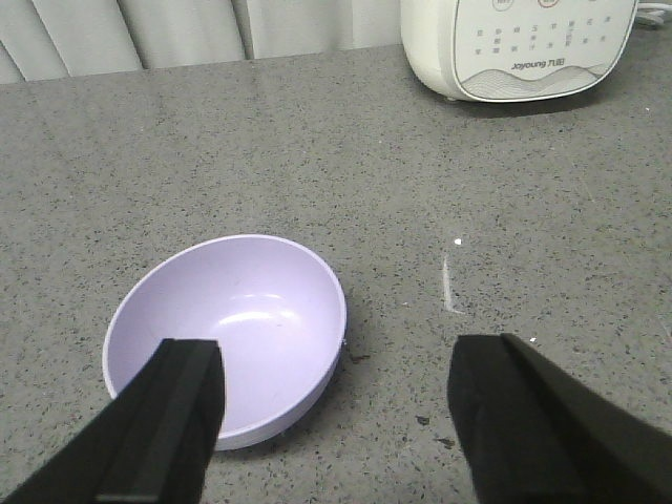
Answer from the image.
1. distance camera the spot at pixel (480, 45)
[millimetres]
Approximately 449 mm.
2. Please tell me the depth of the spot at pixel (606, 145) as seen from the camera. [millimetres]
Looks like 457 mm.
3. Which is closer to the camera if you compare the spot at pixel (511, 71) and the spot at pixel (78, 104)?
The spot at pixel (511, 71) is closer.
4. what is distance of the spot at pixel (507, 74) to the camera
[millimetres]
I'd say 465 mm.
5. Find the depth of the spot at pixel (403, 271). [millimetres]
Roughly 379 mm.
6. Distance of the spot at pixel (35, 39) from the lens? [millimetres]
That's 629 mm.
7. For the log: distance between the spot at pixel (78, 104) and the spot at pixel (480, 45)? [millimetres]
I get 453 mm.
